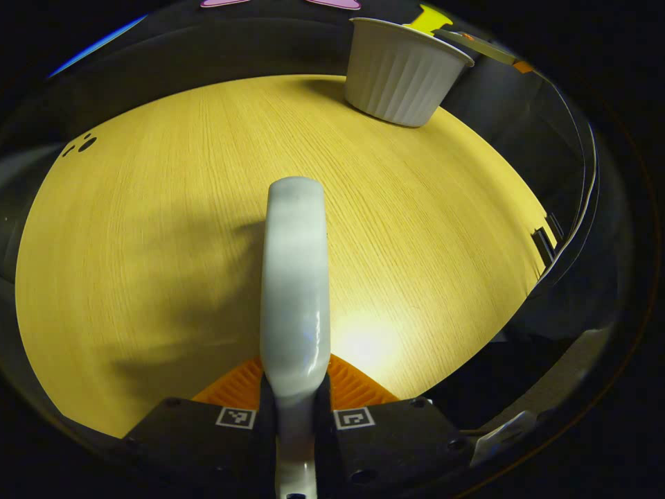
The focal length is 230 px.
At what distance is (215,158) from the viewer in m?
0.201

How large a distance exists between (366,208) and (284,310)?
14.6cm

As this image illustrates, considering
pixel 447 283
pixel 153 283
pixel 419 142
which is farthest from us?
pixel 419 142

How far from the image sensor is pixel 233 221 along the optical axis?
17.6cm

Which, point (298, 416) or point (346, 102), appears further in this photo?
point (346, 102)

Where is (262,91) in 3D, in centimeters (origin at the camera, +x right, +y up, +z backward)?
(-10.7, 33.0, -29.0)

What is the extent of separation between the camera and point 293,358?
92mm

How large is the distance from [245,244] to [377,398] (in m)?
0.156

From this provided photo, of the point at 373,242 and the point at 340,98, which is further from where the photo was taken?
the point at 340,98

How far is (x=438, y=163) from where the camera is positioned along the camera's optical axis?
0.914ft

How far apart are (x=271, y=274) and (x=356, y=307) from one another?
88 millimetres

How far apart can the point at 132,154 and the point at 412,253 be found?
374 millimetres

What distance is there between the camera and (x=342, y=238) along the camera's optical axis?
0.191 meters

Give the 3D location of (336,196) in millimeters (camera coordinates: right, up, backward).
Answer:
(5, 58, -209)

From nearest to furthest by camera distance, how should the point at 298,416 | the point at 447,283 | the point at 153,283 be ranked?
the point at 298,416 < the point at 153,283 < the point at 447,283

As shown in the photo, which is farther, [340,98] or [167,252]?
[340,98]

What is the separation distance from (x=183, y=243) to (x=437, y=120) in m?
0.520

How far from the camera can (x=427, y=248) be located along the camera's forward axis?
8.18 inches

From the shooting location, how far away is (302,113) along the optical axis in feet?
0.877

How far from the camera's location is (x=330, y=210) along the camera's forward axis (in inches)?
7.91

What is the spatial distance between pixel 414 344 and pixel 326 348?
105 mm

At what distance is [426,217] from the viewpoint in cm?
22.4

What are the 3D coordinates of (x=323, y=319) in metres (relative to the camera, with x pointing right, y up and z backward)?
(-0.003, -0.039, -0.105)
